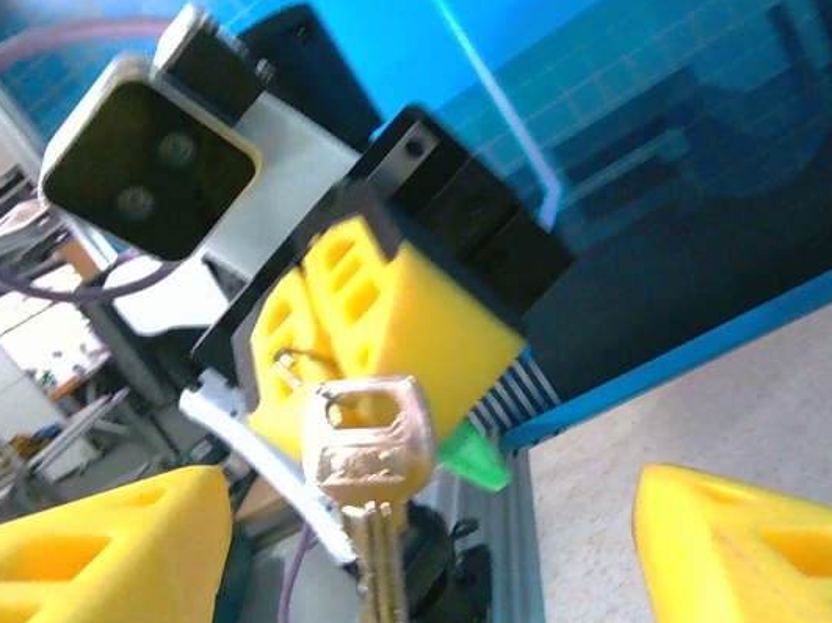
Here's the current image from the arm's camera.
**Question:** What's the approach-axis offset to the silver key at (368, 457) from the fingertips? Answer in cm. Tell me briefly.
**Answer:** 0.8 centimetres from the fingertips.

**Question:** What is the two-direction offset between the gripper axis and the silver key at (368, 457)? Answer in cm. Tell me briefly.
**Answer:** Translate 1.0 centimetres to the left and 0.0 centimetres up.

